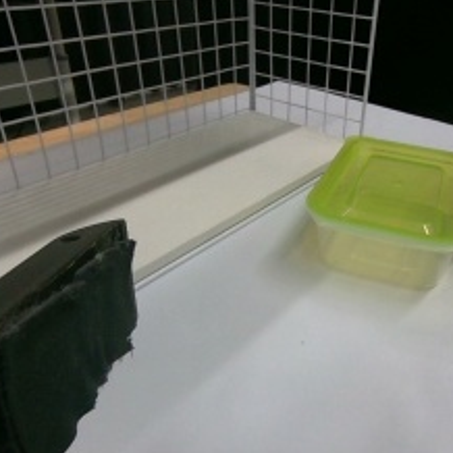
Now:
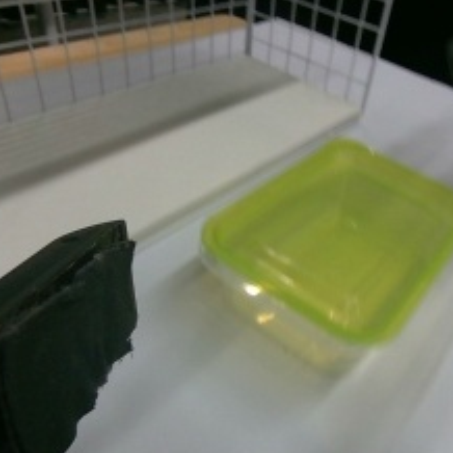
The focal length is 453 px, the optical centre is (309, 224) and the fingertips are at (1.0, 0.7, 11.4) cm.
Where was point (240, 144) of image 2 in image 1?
[250, 179]
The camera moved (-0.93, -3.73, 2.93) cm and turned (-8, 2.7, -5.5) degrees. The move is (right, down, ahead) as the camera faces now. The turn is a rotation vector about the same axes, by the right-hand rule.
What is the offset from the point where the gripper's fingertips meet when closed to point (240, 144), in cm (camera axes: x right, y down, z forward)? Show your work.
Match in image 1: (250, 179)
Lens distortion: small
Corrected for the turn = (250, 179) rotated by (8, -2.7, 5.5) degrees = (234, 107)
Shift in y = 107 - 144 = -37 px
Pixels from centre = 107 - 224 = -117 px
Depth = (focal length * move down - pixels from centre * move ahead) / shift = (453 * (-3.73) - (-117) * 2.93) / (-37) = (-1689.69 - (-342.81)) / (-37) = -1346.88 / (-37) = 36.4 cm
Right of the camera = (x - centre x) * depth / focal length = (240 - 309) * 36.4 / 453 = -5.5 cm
Down from the camera = (y - centre y) * depth / focal length = (144 - 224) * 36.4 / 453 = -6.4 cm
From the fingertips = (right, down, depth) - fingertips = (-5.5, -6.4, 36.4) - (1.0, 0.7, 11.4) = (-6.5, -7.1, 25.0) cm
Between the fingers? no
